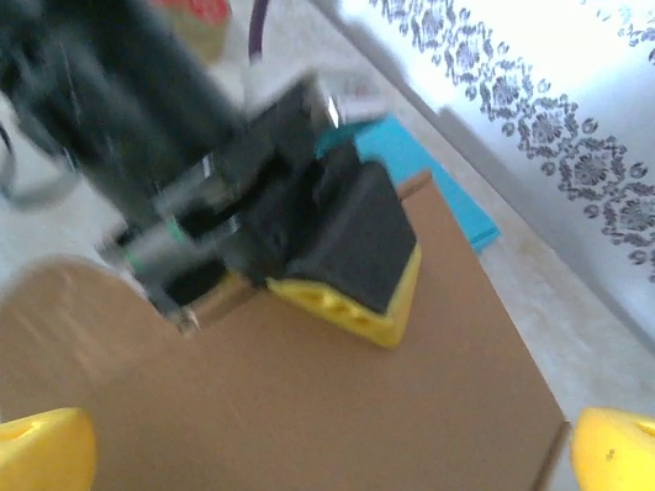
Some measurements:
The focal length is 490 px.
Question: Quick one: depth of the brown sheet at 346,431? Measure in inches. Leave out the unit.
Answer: 6.5

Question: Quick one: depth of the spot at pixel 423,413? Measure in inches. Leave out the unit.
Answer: 7.4

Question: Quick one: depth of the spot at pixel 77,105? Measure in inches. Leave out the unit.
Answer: 5.6

